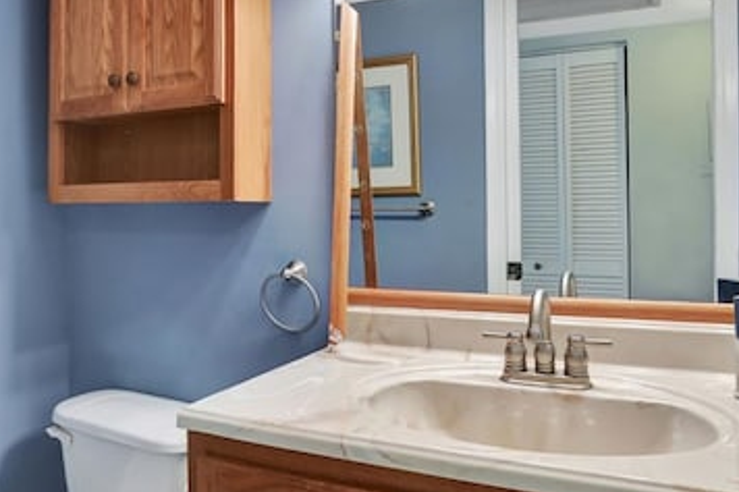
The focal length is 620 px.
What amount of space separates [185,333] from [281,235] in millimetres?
461

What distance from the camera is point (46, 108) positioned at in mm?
1925

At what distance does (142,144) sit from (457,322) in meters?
1.12

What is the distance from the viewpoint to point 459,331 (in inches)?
57.8

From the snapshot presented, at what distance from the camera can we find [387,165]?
1.54 m

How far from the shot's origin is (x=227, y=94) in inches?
59.9

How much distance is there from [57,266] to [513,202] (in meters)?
1.50

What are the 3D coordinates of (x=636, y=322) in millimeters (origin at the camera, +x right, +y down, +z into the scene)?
(550, 154, 1328)

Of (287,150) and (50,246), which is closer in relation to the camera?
(287,150)

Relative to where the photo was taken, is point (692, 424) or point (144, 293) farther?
point (144, 293)

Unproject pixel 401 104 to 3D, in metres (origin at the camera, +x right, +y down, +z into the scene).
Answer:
(0.08, -0.36, 1.52)

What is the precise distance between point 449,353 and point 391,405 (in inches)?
10.5

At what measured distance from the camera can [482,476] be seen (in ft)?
2.83

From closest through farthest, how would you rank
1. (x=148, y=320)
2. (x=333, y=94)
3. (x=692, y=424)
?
1. (x=692, y=424)
2. (x=333, y=94)
3. (x=148, y=320)

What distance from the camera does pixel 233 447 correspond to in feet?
3.46

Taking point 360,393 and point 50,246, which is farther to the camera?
point 50,246

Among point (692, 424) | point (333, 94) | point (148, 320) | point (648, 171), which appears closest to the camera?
point (692, 424)

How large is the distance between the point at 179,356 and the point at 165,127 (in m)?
0.70

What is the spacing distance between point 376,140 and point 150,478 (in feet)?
3.47

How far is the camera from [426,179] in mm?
1512

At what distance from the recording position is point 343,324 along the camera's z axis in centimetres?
158

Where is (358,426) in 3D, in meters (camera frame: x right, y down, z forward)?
(-0.02, 0.28, 0.99)

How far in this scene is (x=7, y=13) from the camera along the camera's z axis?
178 cm
